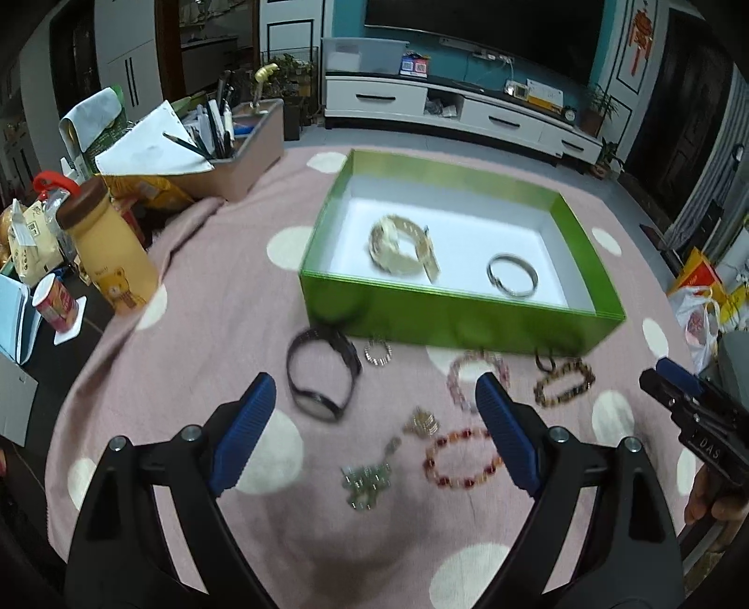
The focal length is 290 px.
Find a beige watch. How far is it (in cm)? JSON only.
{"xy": [386, 252], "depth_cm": 26.5}
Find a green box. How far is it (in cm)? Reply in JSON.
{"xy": [472, 210], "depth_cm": 35.2}
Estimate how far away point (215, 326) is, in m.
0.231
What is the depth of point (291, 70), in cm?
133.2
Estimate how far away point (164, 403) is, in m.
0.180
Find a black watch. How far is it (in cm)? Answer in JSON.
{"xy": [334, 411], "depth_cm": 17.5}
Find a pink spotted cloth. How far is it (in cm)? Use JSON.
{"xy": [162, 389], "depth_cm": 18.7}
